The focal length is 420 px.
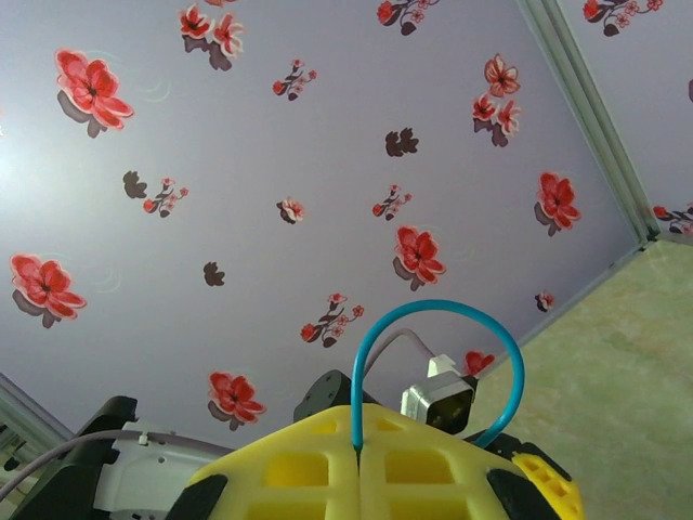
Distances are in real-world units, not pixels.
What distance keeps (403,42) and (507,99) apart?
0.651 feet

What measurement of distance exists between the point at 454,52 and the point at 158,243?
554 millimetres

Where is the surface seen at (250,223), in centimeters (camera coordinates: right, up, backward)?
(-15.7, 5.9, -67.0)

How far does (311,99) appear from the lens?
64.6 centimetres

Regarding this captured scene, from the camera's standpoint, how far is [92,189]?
61.7 centimetres

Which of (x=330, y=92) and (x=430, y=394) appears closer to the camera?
(x=430, y=394)

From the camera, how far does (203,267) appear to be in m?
0.670

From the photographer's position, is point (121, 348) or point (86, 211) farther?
point (121, 348)

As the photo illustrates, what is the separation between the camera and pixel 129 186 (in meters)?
0.626

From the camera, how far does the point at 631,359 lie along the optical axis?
573 millimetres

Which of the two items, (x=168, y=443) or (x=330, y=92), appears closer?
(x=168, y=443)

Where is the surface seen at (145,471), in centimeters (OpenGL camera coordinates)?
(-17.0, -17.6, -34.8)

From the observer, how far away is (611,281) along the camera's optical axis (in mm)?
715

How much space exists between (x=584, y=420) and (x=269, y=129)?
0.601 meters

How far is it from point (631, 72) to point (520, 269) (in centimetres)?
34.9

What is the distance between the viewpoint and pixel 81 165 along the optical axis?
608 mm

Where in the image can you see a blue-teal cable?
(434, 306)

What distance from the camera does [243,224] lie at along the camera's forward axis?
668 millimetres
